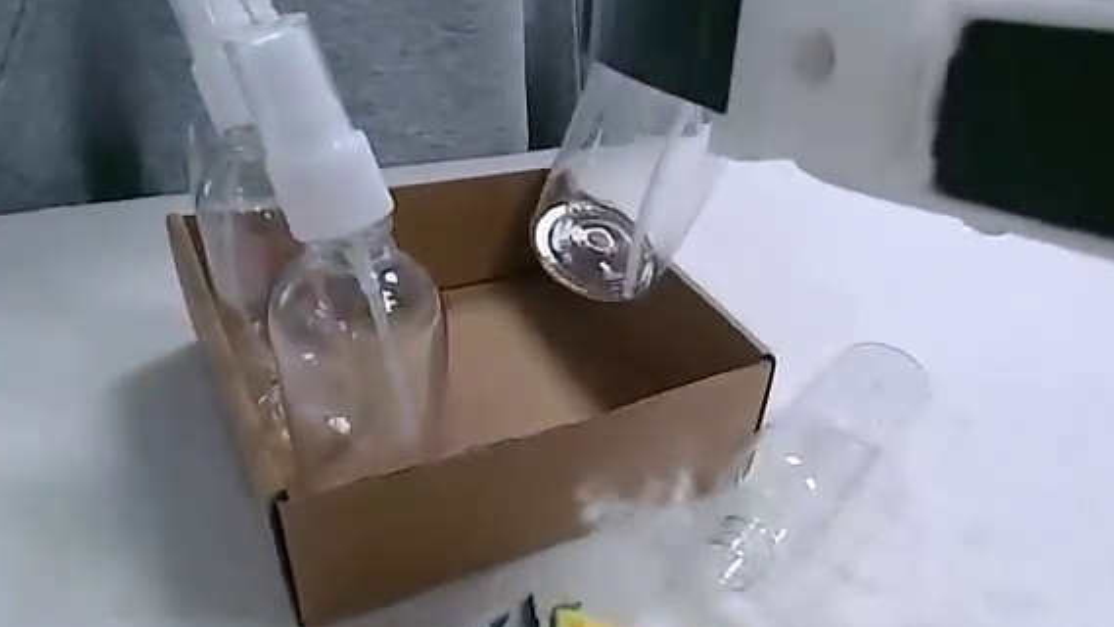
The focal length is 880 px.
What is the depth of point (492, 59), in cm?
44.9
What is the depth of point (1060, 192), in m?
0.12
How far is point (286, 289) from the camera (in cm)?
20.8
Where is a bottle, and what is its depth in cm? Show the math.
Location: (357, 318)
Edges: (306, 19), (381, 471)
Size in pixels = √((381 − 306)² + (471 − 19)²) = 458 px
Real size ≈ 10.8 cm
Depth = focal length × real size / size in pixels = 880 × 10.8 / 458 = 20.8 cm
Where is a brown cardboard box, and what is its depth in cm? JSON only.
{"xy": [574, 396], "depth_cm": 33.5}
